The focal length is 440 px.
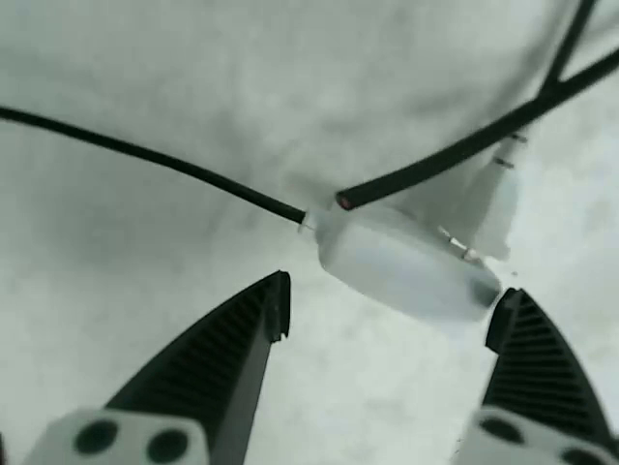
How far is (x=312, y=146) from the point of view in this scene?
0.468ft

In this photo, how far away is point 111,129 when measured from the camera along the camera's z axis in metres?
0.142

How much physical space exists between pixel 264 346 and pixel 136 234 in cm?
7.2

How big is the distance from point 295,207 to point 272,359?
0.231 feet

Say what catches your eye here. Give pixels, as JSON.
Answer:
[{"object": "thin black cable", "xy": [145, 154]}]

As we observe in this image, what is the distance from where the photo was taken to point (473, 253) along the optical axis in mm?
137

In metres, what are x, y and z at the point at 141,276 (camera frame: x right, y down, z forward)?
(-0.062, 0.019, 0.167)

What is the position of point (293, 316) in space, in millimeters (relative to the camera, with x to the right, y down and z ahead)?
(-4, 36, 173)

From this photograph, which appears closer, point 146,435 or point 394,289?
point 146,435

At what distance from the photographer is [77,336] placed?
0.181m

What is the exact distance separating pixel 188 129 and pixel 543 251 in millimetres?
129

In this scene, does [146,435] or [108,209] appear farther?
[108,209]

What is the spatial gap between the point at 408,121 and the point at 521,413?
0.089m

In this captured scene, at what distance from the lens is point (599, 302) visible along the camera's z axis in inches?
6.52

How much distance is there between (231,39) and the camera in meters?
0.129

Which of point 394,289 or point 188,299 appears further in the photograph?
point 188,299

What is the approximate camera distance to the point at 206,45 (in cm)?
13.0

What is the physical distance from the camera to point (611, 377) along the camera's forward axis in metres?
0.182
